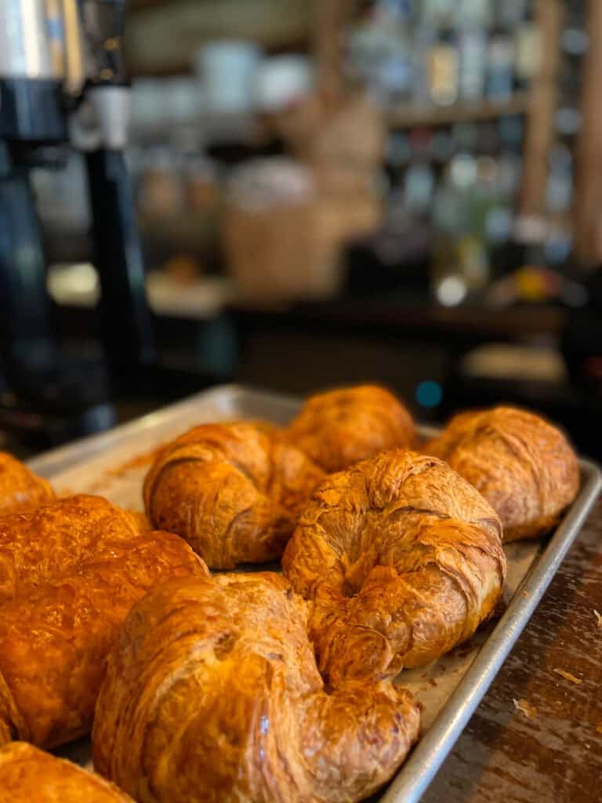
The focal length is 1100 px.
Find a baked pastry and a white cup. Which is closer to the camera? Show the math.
Baked pastry: at (395, 564), depth ≈ 53.9 cm
White cup: at (228, 74), depth ≈ 144.8 cm
Depths: 53.9 < 144.8
Closer: baked pastry
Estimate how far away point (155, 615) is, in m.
0.51
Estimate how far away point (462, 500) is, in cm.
54.8
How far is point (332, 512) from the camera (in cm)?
55.1
